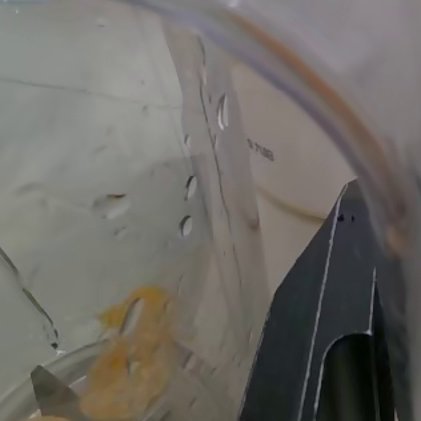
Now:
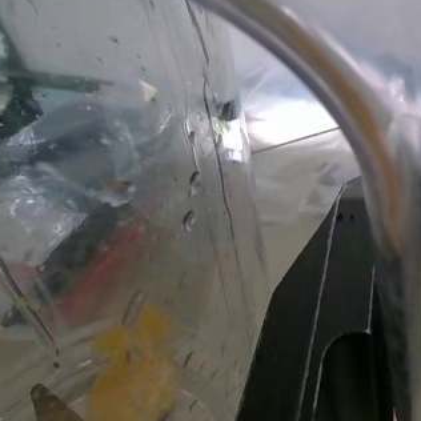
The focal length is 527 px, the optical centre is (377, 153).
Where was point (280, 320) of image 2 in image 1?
on the gripper
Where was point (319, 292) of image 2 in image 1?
on the gripper
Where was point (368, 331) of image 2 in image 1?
on the gripper
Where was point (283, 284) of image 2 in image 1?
on the gripper
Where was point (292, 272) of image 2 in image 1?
on the gripper
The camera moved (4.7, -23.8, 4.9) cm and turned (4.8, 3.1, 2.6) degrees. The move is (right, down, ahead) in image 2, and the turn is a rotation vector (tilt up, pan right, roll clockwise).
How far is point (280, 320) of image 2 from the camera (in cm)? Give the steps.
Same point in image 1: it moves with the camera, so can't triangulate
Depth ~ 6.1 cm
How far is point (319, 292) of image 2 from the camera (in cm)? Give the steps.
Same point in image 1: it moves with the camera, so can't triangulate
Depth ~ 6.4 cm
